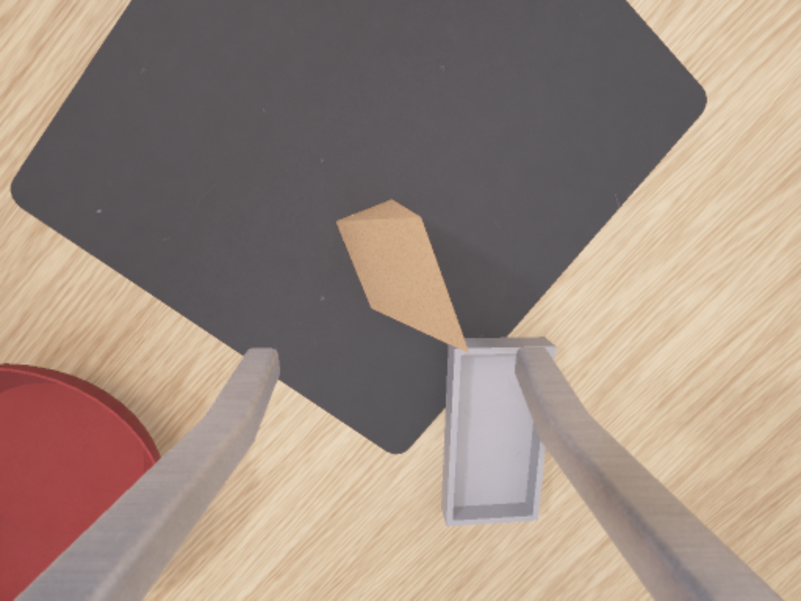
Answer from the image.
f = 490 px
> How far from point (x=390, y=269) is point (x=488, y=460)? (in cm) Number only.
17.3
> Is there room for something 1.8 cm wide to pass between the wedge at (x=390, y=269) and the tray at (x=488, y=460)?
yes
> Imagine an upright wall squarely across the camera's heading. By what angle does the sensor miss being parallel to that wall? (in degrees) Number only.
74
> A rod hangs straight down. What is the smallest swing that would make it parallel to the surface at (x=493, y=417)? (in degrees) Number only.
90
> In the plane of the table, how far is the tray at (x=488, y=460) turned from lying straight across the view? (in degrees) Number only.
89
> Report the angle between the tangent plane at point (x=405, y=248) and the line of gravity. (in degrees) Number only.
17
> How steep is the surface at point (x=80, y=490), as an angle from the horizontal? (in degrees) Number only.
0
